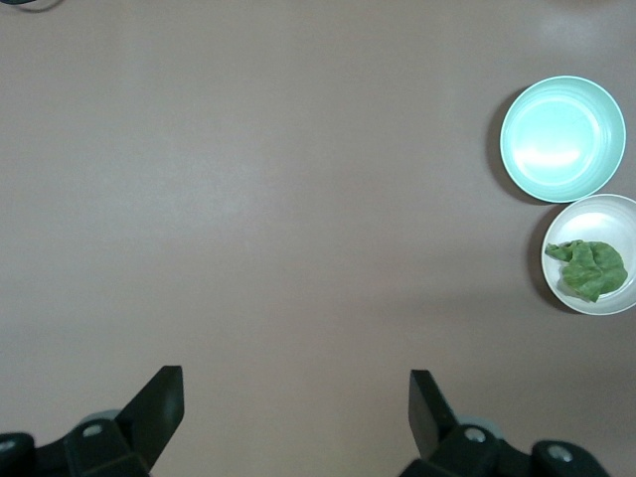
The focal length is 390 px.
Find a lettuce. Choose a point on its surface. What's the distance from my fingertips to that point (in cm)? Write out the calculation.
Where the fingertips would meet: pixel (296, 388), depth ≈ 16.4 cm
Lettuce: pixel (594, 272), depth ≈ 61.6 cm
Ahead = object depth - fingertip depth = 61.6 - 16.4 = 45.2 cm
Right of the fingertips ≈ 45.2 cm
Down from the fingertips ≈ -1.4 cm
Straight-line distance = √(ahead² + right² + down²) = √(45.2² + 45.2² + (-1.4)²) = 63.9 cm
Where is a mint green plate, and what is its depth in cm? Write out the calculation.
Position in the image: (561, 144)
Edge pixels: (562, 77), (562, 202)
Size in the image = 202 - 77 = 125 px
Actual size ≈ 19.8 cm
Depth = focal length · actual size / size in the image = 390 · 19.8 / 125 = 61.8 cm
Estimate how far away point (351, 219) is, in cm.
64.2
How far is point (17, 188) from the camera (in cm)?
64.3
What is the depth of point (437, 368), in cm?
65.9
